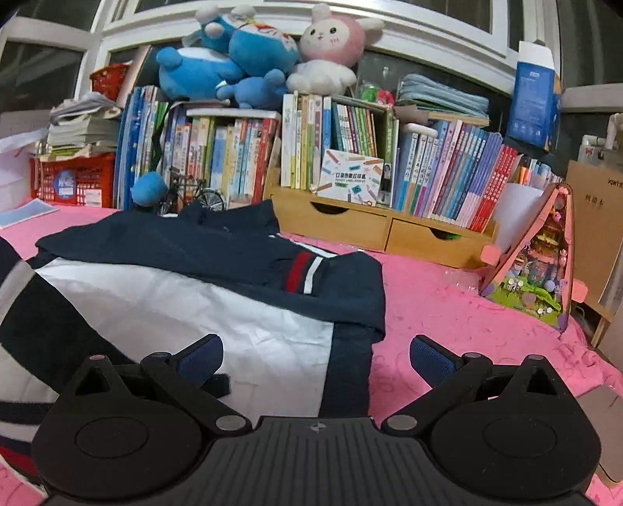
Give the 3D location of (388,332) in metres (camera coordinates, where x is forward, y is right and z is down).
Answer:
(0.307, 0.075, 0.069)

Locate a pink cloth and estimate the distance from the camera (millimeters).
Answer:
(448, 311), 373 millimeters

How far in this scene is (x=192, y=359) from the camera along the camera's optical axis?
0.095 meters

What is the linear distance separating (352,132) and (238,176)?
24.5 centimetres

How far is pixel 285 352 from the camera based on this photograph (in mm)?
238

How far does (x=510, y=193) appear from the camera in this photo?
1.636ft

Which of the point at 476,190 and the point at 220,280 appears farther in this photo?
the point at 476,190

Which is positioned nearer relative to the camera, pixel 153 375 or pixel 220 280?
pixel 153 375

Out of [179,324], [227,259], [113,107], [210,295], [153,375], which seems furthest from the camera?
[113,107]

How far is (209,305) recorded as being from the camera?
274 mm

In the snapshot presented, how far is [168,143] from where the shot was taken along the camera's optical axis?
1.698 ft

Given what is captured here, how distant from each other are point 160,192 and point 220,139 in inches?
6.48

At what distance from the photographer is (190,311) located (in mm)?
260

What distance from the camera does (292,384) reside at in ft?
0.672

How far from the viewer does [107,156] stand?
47.4 centimetres

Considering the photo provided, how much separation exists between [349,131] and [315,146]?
0.076 m

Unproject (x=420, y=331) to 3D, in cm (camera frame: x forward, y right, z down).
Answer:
(31.9, 11.8, 7.3)

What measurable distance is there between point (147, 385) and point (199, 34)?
0.728m

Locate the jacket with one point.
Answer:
(186, 296)
